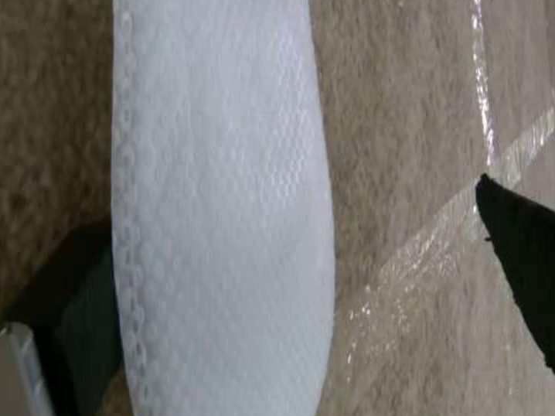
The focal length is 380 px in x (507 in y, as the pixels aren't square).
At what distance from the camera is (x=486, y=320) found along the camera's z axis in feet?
1.212

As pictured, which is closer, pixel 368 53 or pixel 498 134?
pixel 368 53

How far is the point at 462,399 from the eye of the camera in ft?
1.051

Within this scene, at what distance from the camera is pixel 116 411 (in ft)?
0.378

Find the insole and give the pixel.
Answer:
(219, 181)

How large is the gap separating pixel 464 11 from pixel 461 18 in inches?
0.60

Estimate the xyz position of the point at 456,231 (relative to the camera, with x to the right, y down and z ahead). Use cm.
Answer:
(15.7, 1.6, 32.0)

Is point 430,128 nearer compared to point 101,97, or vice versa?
point 101,97

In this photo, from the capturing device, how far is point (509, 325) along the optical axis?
1.410ft

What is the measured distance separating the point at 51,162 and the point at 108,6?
0.041 m

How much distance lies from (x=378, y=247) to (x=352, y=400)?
6.8 centimetres

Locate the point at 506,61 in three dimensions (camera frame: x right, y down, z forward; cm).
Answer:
(31.0, -14.9, 48.6)

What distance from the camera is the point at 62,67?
0.108m

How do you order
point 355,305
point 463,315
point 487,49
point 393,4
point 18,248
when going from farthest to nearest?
point 487,49
point 463,315
point 393,4
point 355,305
point 18,248

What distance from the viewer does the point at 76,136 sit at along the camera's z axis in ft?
0.366

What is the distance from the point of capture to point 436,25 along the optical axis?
305mm

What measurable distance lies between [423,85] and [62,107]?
0.253 m

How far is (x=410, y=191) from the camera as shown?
261 millimetres
